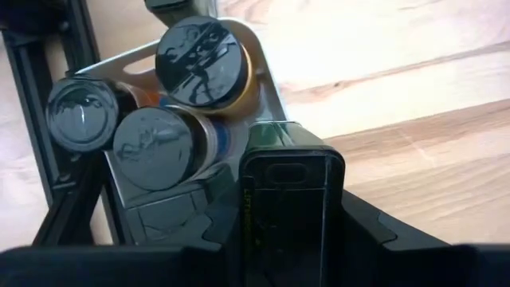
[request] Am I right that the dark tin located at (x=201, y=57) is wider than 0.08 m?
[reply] no
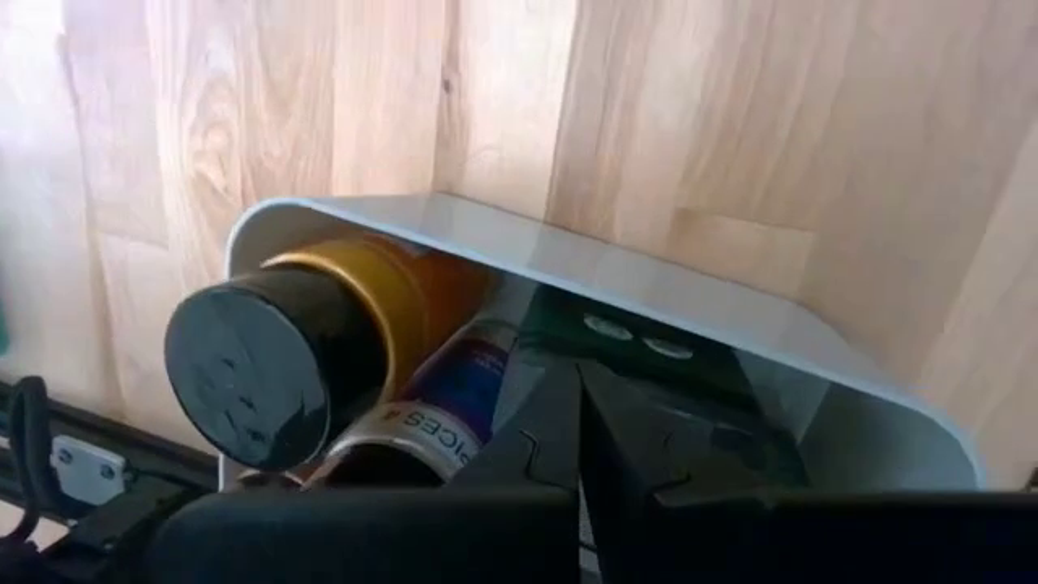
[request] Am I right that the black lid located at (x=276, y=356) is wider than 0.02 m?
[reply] yes
